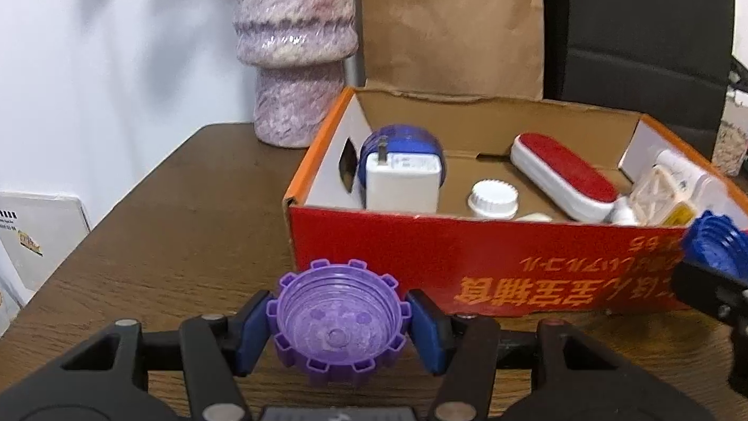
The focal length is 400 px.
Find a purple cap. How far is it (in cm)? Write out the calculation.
Pixel: (338, 319)
Endpoints: (267, 320), (408, 323)
Size in pixels = sqrt((408 - 267)**2 + (323 - 320)**2) = 141 px
Physical size ~ 5.0 cm
Distance = focal length * physical size / size in pixels = 400 * 5.0 / 141 = 14.2 cm
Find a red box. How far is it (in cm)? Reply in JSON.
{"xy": [474, 264], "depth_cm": 18.7}
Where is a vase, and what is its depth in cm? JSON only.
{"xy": [294, 20], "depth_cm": 34.2}
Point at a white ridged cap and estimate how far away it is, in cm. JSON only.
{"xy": [492, 197], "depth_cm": 29.3}
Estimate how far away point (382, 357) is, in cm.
12.6
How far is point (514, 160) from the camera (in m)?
0.35
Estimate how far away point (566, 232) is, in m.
0.17
